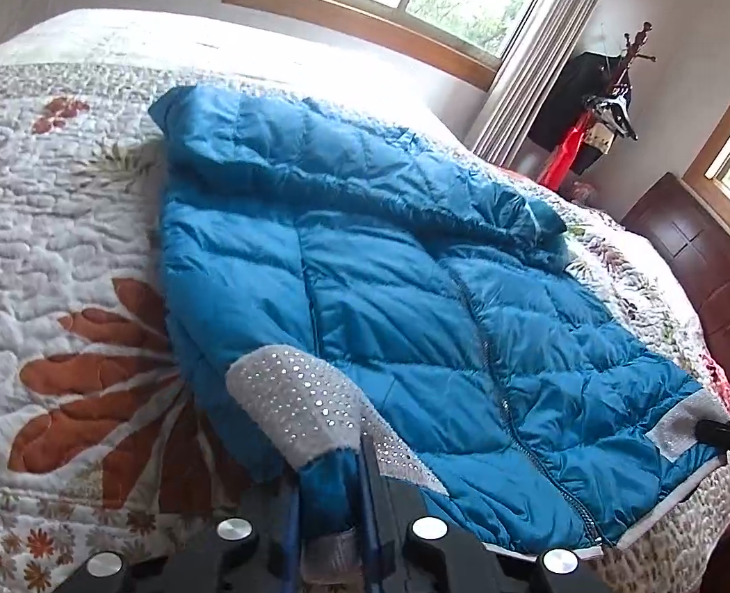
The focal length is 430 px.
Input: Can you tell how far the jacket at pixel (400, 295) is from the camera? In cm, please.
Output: 28.5
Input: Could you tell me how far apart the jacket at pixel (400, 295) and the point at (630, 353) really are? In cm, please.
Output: 28.4
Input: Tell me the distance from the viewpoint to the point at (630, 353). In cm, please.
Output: 38.8
